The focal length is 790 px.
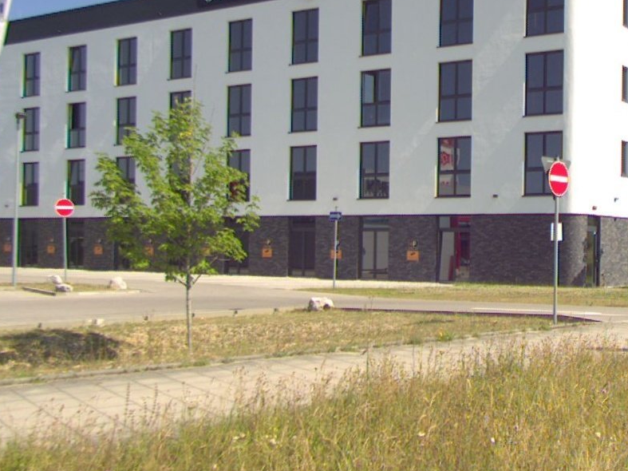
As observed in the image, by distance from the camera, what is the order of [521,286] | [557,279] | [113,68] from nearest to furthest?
[521,286], [557,279], [113,68]

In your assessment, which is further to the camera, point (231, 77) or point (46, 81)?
point (46, 81)

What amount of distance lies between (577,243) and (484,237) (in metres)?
4.04

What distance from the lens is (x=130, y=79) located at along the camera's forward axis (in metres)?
46.2

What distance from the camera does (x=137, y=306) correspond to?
22.7 meters

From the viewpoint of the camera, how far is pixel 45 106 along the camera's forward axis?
50.0m

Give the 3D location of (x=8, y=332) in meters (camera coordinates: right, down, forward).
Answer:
(-5.83, 1.82, 16.66)

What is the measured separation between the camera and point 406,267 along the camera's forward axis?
3490 cm

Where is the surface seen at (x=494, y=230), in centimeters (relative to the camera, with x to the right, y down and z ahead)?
(752, -21, 3230)

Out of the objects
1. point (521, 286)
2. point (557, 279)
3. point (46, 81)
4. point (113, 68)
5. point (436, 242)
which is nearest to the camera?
point (521, 286)

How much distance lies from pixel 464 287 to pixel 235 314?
410 inches

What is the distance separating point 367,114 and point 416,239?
24.5 feet

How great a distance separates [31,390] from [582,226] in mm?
26110

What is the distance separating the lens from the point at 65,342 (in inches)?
633

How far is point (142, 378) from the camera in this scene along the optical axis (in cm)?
840

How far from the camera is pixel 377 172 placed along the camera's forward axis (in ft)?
118

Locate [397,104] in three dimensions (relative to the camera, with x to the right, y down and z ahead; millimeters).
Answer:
(3787, -5598, 35312)

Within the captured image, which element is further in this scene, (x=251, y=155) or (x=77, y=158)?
(x=77, y=158)

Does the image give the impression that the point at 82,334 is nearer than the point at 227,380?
No

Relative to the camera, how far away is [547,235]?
101 feet

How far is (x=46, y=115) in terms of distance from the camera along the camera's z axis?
1969 inches

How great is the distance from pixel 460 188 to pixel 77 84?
25.6m

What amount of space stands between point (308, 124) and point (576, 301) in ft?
68.9
